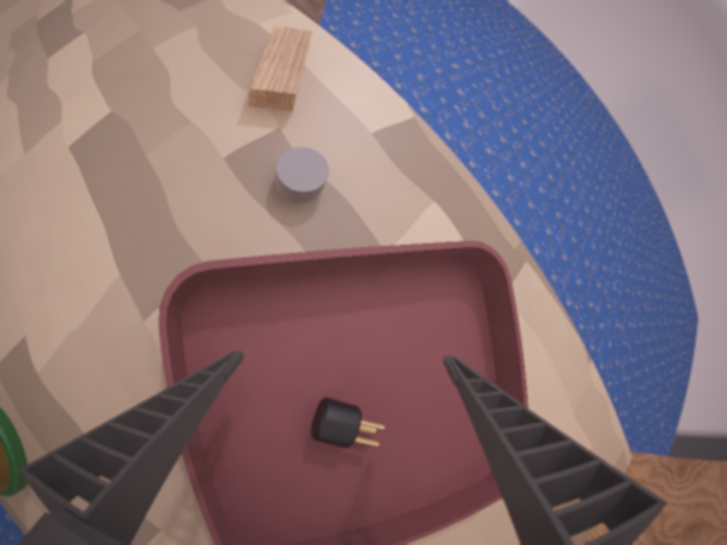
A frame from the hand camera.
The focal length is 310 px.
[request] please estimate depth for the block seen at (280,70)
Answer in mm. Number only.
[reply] 222
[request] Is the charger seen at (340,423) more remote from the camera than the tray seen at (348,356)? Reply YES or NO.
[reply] NO
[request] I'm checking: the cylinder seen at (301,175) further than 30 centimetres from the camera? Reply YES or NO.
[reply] NO
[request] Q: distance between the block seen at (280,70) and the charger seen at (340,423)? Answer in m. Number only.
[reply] 0.283
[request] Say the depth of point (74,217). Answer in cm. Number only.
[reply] 16.7
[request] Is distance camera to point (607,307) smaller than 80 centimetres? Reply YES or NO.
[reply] NO
